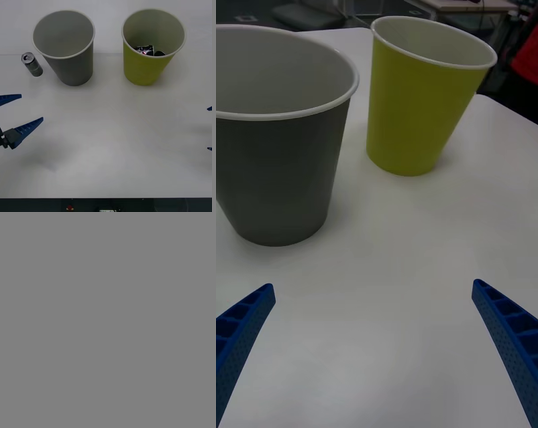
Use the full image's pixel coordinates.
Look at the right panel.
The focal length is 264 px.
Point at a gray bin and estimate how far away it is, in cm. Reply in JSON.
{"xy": [276, 154], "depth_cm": 25.0}
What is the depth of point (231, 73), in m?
0.335
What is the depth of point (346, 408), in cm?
28.7
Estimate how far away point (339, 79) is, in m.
0.332
